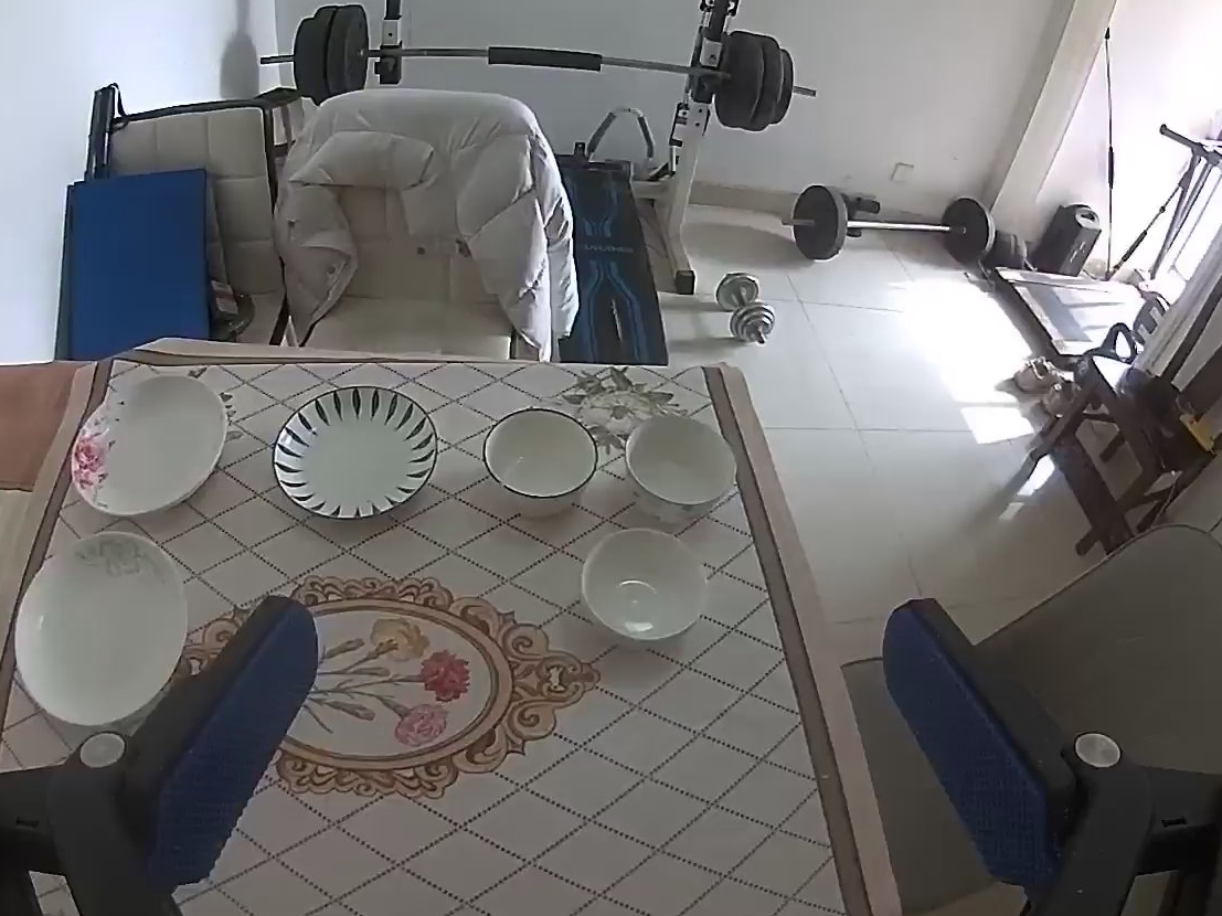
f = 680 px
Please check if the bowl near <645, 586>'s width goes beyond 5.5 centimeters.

yes

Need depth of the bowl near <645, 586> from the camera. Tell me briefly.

Along the camera's viewing axis, the bowl near <645, 586> is 654 millimeters out.

